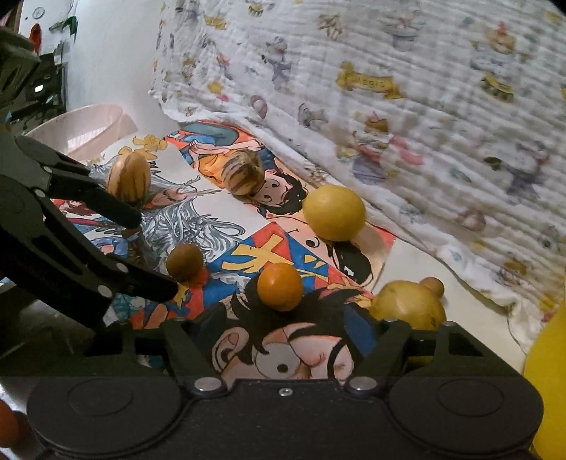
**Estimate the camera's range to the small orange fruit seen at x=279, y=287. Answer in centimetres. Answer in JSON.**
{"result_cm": 18.3}

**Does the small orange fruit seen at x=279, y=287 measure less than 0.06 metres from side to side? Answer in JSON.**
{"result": true}

